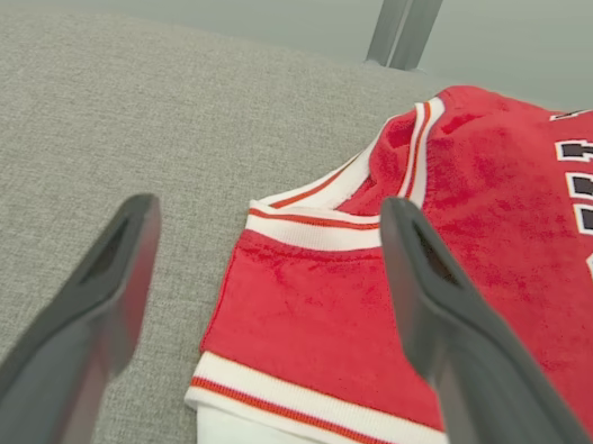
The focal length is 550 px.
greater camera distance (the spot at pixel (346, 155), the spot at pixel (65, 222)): spot at pixel (346, 155)
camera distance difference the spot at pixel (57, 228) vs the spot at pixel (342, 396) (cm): 3
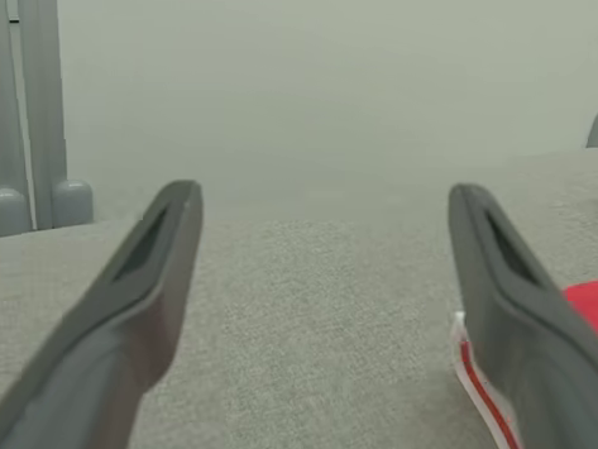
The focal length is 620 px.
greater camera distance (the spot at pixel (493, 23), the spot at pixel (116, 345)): spot at pixel (493, 23)
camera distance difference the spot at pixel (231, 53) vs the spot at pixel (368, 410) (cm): 44
